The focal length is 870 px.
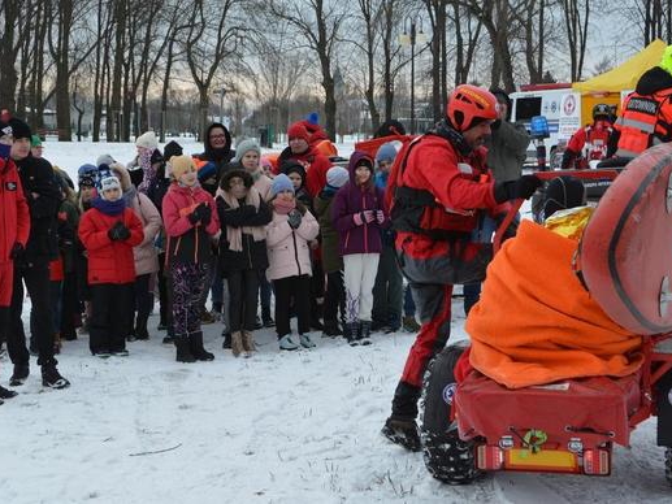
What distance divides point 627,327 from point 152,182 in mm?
6573

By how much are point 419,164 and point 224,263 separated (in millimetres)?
3696

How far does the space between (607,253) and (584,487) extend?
1.45 m

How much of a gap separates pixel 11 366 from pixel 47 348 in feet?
2.70

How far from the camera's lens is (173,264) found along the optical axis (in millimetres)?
7516

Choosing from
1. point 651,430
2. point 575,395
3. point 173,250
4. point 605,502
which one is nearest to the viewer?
point 575,395

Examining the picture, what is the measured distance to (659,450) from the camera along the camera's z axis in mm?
4415

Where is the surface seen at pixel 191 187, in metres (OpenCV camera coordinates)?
(-1.27, -0.57, 7.70)

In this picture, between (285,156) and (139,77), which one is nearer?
(285,156)

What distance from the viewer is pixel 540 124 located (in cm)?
1919

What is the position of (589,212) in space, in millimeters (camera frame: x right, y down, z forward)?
(1093, -171, 3702)

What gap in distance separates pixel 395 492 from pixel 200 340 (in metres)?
3.76

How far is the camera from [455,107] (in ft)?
14.8

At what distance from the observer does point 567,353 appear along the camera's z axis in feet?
11.0

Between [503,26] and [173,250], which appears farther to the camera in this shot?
[503,26]

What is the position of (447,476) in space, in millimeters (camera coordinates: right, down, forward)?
(518, 1038, 3997)

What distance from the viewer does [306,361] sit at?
7.25 meters

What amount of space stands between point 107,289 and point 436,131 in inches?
163

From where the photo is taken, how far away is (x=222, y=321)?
8990 millimetres

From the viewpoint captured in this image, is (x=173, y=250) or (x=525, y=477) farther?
(x=173, y=250)

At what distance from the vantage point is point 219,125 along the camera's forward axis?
956 centimetres

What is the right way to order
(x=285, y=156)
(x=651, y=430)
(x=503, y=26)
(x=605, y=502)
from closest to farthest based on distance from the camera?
(x=605, y=502), (x=651, y=430), (x=285, y=156), (x=503, y=26)

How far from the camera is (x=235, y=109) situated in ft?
188
